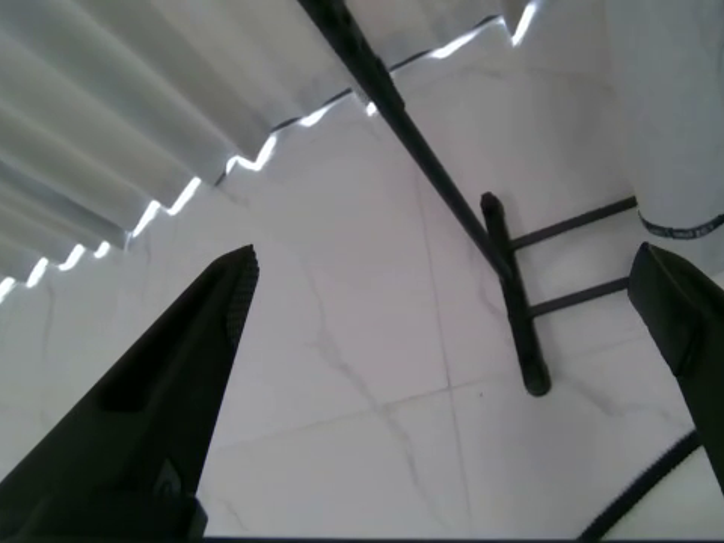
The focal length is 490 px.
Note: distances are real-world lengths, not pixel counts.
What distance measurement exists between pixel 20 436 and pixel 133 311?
0.452 meters

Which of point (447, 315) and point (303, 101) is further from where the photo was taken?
point (303, 101)

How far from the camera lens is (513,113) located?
106.8 centimetres

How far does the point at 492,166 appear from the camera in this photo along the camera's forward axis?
40.58 inches

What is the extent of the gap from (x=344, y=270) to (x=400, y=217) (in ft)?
0.567

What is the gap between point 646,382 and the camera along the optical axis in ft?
2.284

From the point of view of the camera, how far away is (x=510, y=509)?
0.721 meters

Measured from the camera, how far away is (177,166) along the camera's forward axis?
4.831 feet

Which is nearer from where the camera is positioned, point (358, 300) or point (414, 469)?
point (414, 469)

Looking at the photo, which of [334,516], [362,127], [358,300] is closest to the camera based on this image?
[334,516]

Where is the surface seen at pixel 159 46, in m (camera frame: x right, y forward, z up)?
(-0.479, 1.206, 0.537)

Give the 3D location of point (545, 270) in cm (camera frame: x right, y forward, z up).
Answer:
(33.2, 86.4, 0.1)

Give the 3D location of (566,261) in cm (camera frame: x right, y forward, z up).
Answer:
(36.5, 85.0, 1.8)

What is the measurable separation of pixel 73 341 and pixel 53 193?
0.435 m

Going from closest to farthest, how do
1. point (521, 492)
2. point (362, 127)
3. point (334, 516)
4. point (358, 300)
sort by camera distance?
point (521, 492), point (334, 516), point (358, 300), point (362, 127)

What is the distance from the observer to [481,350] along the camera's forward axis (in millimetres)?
860

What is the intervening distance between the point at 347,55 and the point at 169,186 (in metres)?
1.191

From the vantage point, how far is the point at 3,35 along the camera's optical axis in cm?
111.1

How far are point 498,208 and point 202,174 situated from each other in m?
0.905

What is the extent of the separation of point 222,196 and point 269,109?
28.9cm

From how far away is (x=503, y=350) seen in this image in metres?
0.839

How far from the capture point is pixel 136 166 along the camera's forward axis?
1.442 meters

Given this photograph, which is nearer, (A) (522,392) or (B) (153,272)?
(A) (522,392)
